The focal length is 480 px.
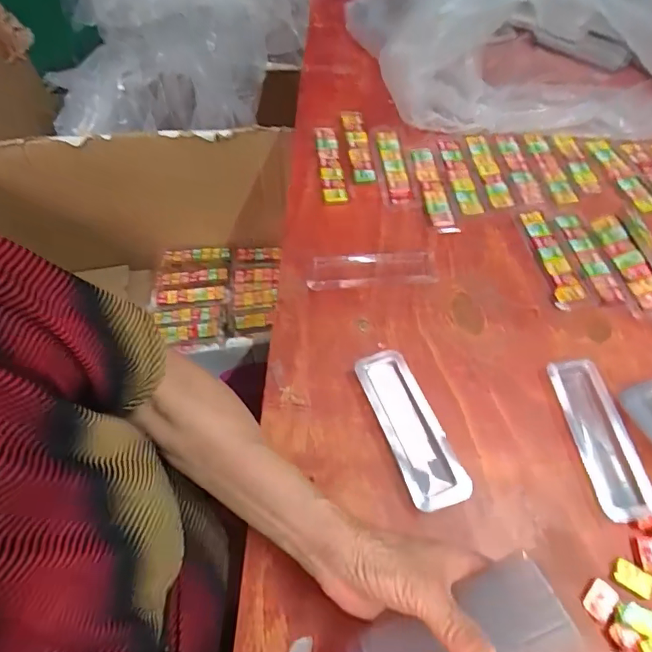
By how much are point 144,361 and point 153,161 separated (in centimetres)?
52.7

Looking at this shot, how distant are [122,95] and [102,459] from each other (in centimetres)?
93.0

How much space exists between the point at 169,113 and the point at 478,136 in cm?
69.8

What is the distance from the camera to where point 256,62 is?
3.239 feet

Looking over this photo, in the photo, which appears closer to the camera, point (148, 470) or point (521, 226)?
point (148, 470)

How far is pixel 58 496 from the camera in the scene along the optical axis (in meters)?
0.238

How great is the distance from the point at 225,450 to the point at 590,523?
0.970ft

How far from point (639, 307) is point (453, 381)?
0.218 metres

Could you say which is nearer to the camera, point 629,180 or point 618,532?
point 618,532

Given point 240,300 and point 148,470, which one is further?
point 240,300

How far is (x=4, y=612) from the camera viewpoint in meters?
0.219

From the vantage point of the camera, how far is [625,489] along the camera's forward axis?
1.302 feet

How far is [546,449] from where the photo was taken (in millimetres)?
417

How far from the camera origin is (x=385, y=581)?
285 millimetres

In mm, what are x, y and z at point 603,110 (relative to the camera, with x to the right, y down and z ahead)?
(352, -272, 611)

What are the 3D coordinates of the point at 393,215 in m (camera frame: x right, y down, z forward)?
(0.075, -0.124, 0.541)

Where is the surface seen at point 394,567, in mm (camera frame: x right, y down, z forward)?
(41, 143, 287)

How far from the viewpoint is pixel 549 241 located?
21.00 inches

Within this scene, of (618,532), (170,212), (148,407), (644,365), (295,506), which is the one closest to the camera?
(295,506)

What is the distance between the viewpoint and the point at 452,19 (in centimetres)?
51.9

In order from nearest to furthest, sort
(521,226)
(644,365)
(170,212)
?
(644,365) → (521,226) → (170,212)

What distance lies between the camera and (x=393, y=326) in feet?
1.565

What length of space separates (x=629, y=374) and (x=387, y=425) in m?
0.248
